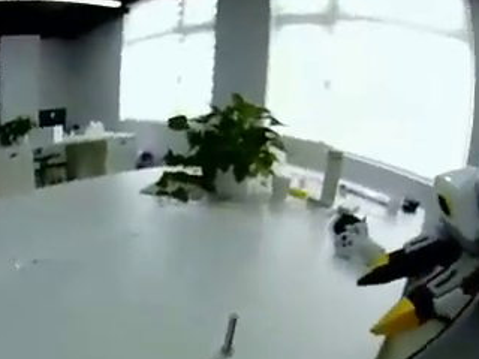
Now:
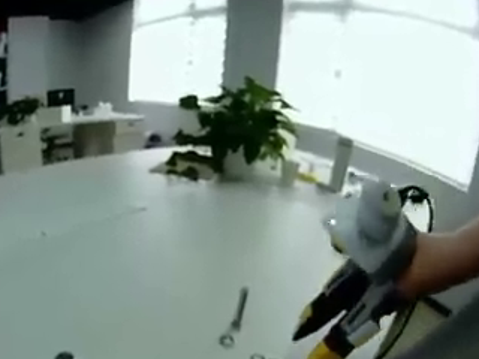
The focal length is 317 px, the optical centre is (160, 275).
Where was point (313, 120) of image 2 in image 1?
[303, 134]
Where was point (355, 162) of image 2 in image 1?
[346, 174]
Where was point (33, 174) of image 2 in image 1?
[26, 198]
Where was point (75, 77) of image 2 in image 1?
[66, 96]
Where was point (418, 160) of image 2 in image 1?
[408, 168]
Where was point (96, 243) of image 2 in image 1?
[87, 269]
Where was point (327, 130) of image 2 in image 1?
[317, 144]
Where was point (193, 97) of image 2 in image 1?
[182, 118]
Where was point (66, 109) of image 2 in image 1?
[58, 129]
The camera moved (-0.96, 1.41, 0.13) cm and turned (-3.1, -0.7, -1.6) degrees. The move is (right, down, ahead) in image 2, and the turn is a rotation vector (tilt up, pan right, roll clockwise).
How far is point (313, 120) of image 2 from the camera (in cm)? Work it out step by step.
Same point in image 1: (303, 134)
Lens distortion: too large to triangulate
Depth ≈ 231.1 cm
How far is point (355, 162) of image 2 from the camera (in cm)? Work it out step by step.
Same point in image 1: (346, 174)
Lens distortion: too large to triangulate
Depth ≈ 215.0 cm
